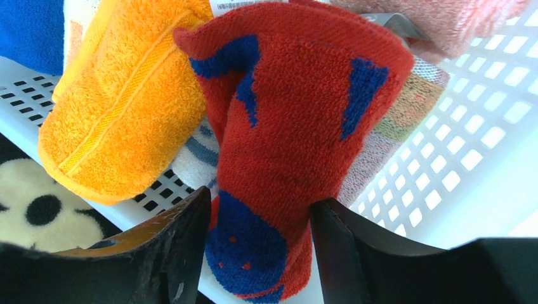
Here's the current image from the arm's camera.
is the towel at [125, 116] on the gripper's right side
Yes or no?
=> No
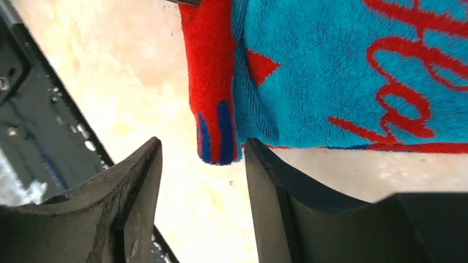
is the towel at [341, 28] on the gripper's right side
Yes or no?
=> Yes
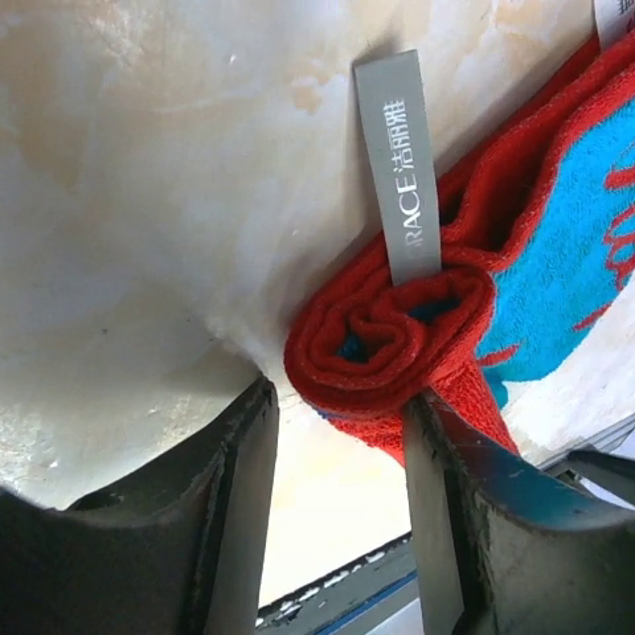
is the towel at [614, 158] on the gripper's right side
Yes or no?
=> Yes
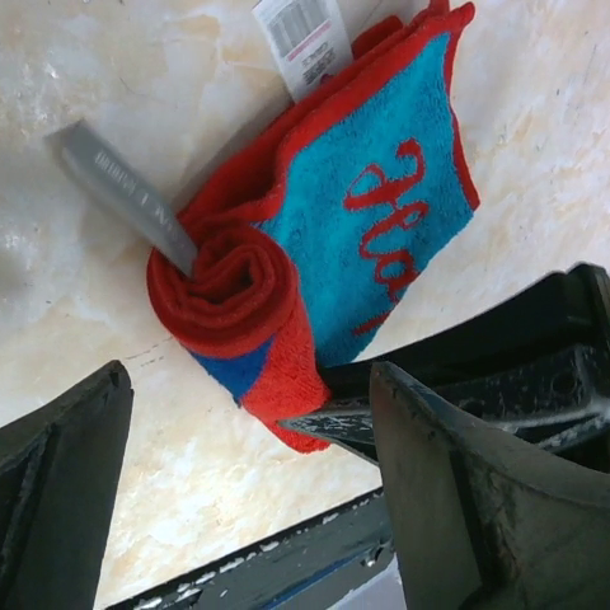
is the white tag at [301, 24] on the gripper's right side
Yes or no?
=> Yes
